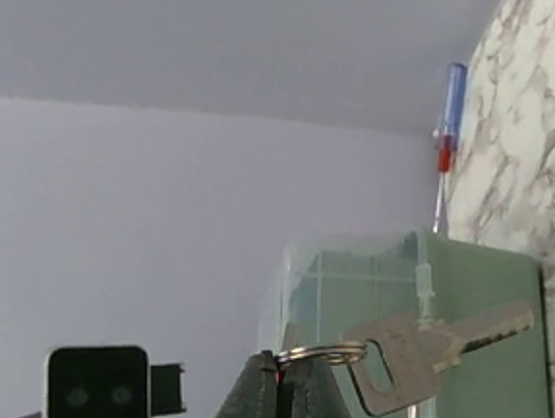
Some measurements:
What distance separates the spot at pixel x=509, y=389 from the camera? -> about 56.4cm
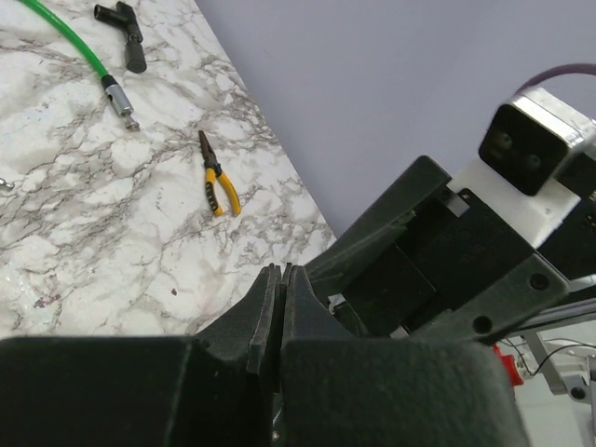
What distance separates the spot at pixel x=415, y=68 from the camera? -> about 68.8cm
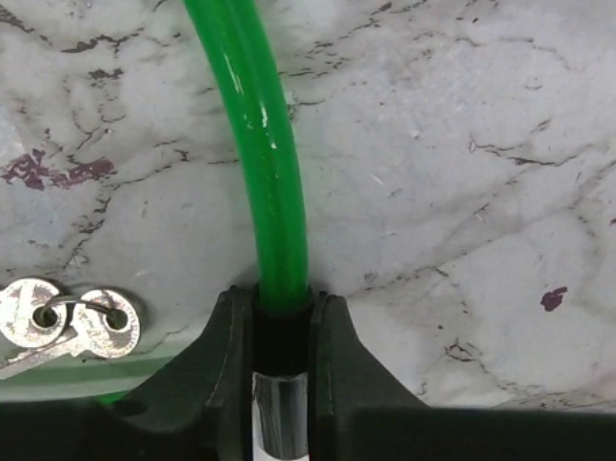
What distance separates the spot at pixel x=227, y=148 from the camera? -> about 12.7cm
